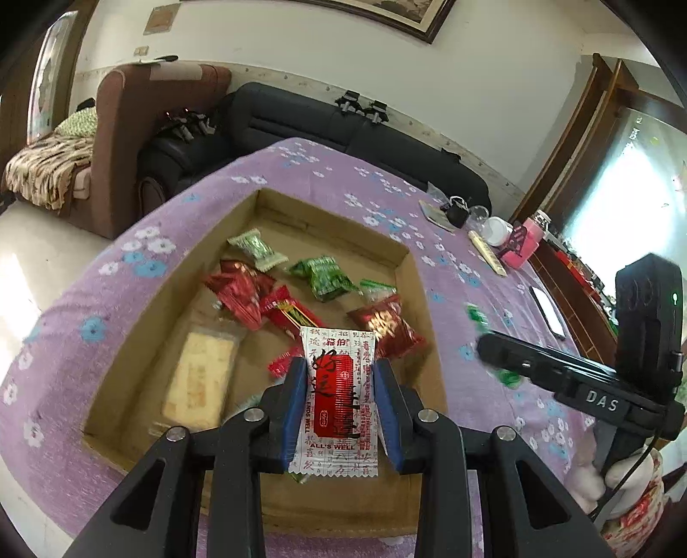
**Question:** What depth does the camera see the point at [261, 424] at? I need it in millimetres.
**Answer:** Its depth is about 72 millimetres.

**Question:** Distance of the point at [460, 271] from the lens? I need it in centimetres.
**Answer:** Approximately 43.8 centimetres.

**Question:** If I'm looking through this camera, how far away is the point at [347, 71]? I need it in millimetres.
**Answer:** Around 1222 millimetres.

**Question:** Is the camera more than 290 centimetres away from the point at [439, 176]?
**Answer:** No.

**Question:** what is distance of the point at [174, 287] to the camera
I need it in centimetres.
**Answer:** The point at [174, 287] sits about 15.8 centimetres away.

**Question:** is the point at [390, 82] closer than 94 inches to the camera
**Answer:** Yes.

